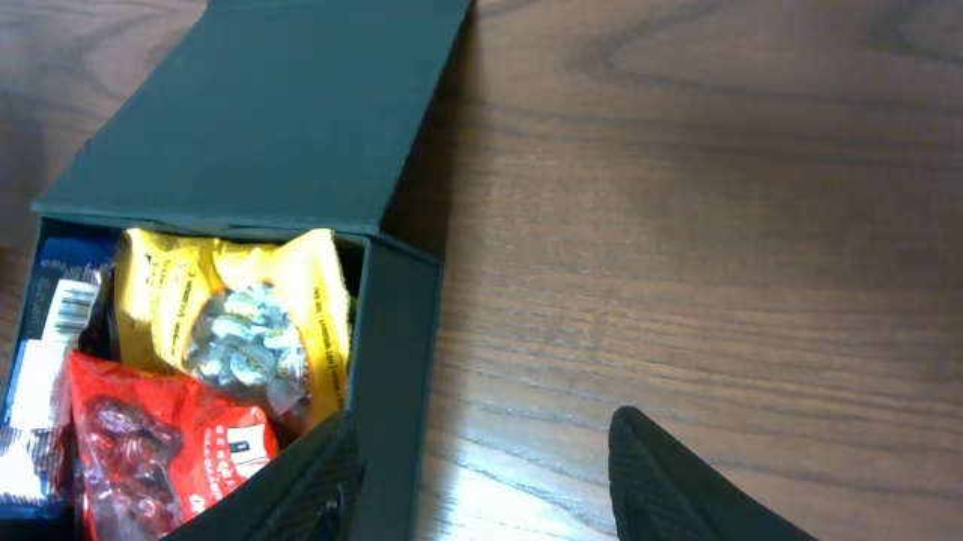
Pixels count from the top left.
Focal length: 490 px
Align with the red snack packet near (175, 444): left or right? left
Q: lateral offset of the crinkly yellow packet near (232, 308) from the end effector's fingertips. 12.1 cm left
Work out how far the red snack packet near (175, 444) is from the camera's viewpoint. approximately 21.9 cm
Quick one: depth of the crinkly yellow packet near (232, 308)? approximately 23.9 cm
